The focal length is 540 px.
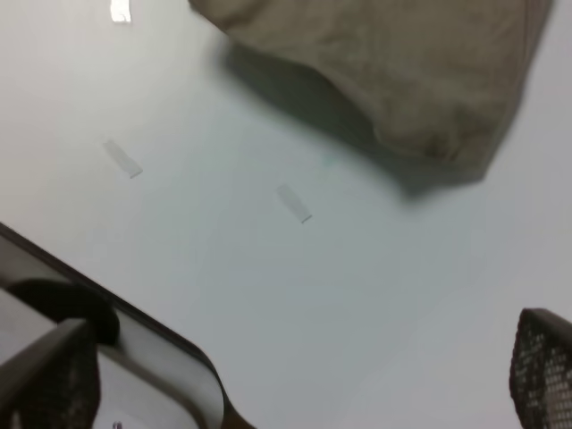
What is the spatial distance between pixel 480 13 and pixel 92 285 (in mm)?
317

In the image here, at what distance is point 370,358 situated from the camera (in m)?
0.380

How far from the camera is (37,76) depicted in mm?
386

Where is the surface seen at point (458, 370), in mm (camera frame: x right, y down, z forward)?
(118, 108, 382)

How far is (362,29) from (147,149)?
0.167 meters

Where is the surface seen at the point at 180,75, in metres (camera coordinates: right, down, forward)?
(-0.076, -0.099, 0.389)

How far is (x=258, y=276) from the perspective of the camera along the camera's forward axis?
0.379 metres

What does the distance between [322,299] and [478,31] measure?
0.673 ft

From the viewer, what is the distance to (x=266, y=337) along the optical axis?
0.379 meters

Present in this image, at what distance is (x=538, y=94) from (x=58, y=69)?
342mm

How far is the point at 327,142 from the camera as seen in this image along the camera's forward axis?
1.276 ft

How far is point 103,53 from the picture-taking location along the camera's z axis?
388 mm

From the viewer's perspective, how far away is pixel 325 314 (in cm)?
37.8

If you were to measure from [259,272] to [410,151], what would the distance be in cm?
13.1

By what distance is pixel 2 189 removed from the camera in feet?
1.249

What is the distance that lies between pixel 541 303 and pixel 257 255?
7.97 inches

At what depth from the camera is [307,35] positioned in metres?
0.318

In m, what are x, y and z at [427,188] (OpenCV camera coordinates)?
(0.100, -0.019, 0.390)
